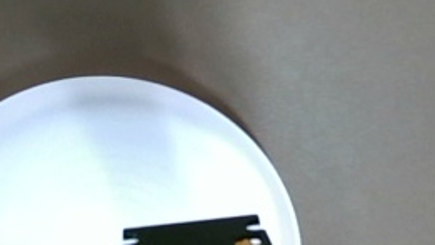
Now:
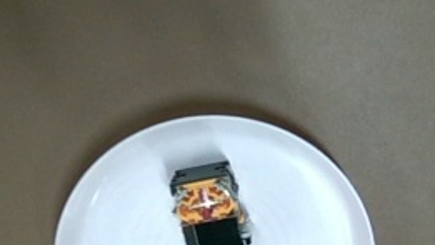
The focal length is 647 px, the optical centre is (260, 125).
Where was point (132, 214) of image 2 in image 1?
[13, 193]
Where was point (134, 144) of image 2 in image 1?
[21, 105]
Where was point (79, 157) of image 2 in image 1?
out of view
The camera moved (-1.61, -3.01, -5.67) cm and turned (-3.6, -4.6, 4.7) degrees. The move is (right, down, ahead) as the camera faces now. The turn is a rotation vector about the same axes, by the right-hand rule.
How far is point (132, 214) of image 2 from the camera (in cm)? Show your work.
Same point in image 1: (13, 193)
Lens distortion: small
Without the rotation = (13, 193) rotated by (3.6, 4.6, -4.7) degrees = (76, 168)
Parallax in x = 76 - 132 = -56 px
Pixels from centre = 76 - 260 = -184 px
Depth = (focal length * move right - pixels from centre * move ahead) / parallax = (647 * (-1.61) - (-184) * (-5.67)) / (-56) = (-1041.67 - 1043.28) / (-56) = -2084.95 / (-56) = 37.2 cm
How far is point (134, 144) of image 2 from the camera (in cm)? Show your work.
Same point in image 1: (21, 105)
Lens distortion: small
Without the rotation = (21, 105) rotated by (3.6, 4.6, -4.7) degrees = (75, 82)
Parallax in y = 82 - 144 = -62 px
Pixels from centre = 82 - 125 = -43 px
Depth = (focal length * move down - pixels from centre * move ahead) / parallax = (647 * (-3.01) - (-43) * (-5.67)) / (-62) = (-1947.47 - 243.81) / (-62) = -2191.28 / (-62) = 35.3 cm
